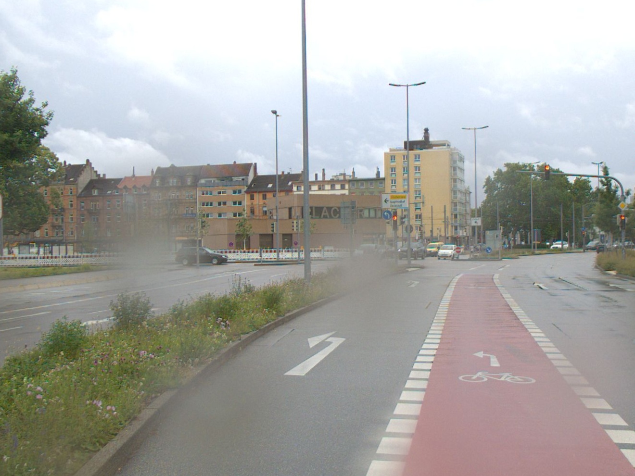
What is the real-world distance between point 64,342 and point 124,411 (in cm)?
375

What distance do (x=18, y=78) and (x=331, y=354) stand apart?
109ft

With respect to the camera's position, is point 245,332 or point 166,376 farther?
point 245,332

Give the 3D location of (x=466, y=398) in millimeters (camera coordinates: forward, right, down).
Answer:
(7980, 1541, 1591)

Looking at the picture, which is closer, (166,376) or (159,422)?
(159,422)

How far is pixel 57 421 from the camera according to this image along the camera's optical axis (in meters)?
5.44

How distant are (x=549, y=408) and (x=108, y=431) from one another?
4136 millimetres

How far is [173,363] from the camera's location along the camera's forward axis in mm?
8880

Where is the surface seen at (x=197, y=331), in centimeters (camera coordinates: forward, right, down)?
(1168, -179, 133)

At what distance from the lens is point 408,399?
7833 mm

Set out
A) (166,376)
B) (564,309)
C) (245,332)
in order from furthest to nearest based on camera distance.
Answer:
1. (564,309)
2. (245,332)
3. (166,376)

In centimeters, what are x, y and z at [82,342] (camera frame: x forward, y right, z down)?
(964, -287, 122)

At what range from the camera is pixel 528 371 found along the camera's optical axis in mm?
9622

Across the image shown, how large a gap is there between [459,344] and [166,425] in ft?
22.2

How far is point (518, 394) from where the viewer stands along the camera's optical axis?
838 cm

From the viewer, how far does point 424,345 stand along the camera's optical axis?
474 inches

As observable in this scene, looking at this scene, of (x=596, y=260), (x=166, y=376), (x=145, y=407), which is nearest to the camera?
(x=145, y=407)

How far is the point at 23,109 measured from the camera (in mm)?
39390

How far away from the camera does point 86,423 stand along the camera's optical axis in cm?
571

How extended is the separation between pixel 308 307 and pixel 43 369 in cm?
1026

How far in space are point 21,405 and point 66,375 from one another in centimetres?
140

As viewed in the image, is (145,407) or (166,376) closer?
(145,407)

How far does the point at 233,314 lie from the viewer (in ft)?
44.7
